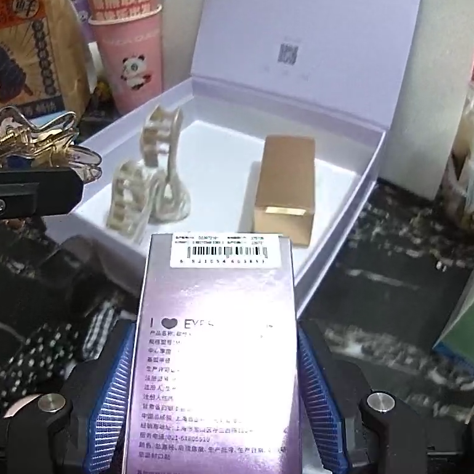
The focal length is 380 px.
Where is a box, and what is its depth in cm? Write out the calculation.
Pixel: (287, 176)
Opposite edges: (257, 187), (314, 192)
Size in the image = √((314 - 257)² + (192 - 187)²) = 57 px
True size ≈ 4.4 cm
Distance from the camera = focal length · true size / size in the image = 380 · 4.4 / 57 = 29.3 cm
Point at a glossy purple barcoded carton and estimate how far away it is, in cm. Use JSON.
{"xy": [212, 434], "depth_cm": 9.5}
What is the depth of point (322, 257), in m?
0.245
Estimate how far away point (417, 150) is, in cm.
30.5
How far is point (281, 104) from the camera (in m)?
0.360
